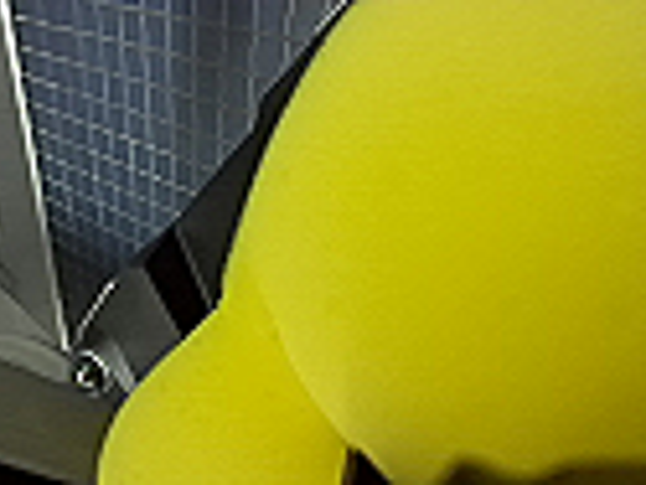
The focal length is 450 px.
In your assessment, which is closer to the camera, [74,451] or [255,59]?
[74,451]

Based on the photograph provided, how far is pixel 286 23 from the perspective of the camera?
53.3 centimetres

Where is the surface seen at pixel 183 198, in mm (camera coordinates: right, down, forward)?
(-236, -74, 764)

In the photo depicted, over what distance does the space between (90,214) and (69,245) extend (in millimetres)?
155

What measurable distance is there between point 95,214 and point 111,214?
55 mm

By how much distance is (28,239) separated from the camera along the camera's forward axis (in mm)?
1056

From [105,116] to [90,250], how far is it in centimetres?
33.7

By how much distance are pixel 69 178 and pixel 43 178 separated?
0.352 feet

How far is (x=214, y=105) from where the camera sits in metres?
0.652

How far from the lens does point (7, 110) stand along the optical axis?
3.035 ft

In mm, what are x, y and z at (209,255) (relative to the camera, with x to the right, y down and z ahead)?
(-101, 12, 402)

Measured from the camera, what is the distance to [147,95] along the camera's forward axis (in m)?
0.730

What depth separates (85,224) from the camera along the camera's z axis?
0.975 meters

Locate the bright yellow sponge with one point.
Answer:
[483,234]

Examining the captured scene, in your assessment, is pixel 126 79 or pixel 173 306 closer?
pixel 173 306

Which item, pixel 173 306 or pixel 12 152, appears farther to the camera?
pixel 12 152

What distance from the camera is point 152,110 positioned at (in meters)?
0.735

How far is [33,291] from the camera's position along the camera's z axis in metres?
1.111
